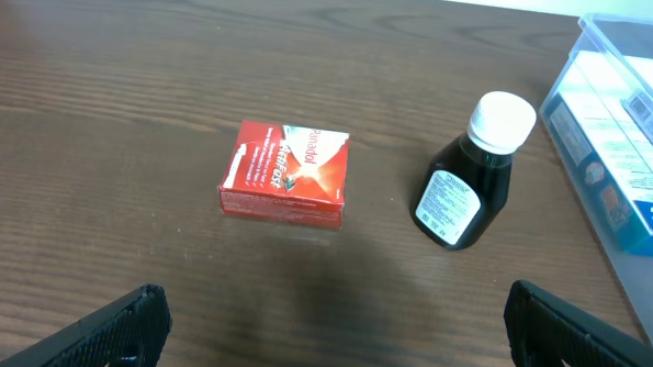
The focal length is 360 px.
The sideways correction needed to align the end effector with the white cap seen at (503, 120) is 9.0 centimeters right.
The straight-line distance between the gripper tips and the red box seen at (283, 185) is 15.3 centimeters.
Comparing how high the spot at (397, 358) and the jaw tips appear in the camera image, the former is lower.
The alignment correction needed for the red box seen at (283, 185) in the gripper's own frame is 3.0 centimeters left and 4.0 centimeters down.
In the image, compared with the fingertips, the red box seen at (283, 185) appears higher.
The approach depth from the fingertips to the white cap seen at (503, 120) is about 10.6 centimeters.
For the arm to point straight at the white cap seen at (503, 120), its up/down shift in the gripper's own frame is 1.7 centimeters up.
